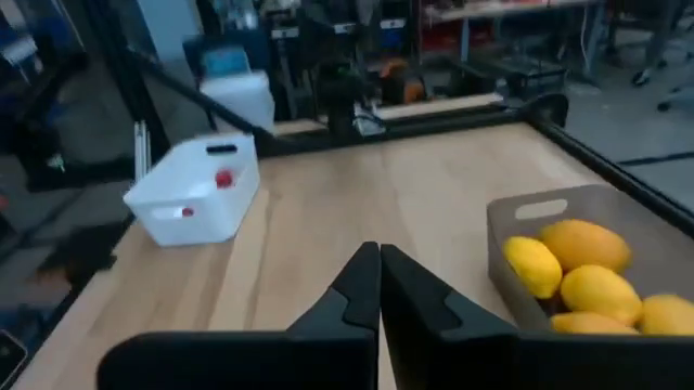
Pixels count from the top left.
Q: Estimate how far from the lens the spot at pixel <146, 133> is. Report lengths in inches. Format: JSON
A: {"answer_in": 25.7}
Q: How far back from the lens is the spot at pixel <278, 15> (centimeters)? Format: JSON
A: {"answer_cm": 43.2}
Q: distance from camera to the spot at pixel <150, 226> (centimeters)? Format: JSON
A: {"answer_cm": 47.4}
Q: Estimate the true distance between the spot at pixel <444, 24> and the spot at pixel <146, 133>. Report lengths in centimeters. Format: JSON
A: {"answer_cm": 343.3}
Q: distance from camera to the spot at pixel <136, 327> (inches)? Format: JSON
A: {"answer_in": 14.9}
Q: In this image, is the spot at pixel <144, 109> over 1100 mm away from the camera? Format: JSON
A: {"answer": false}
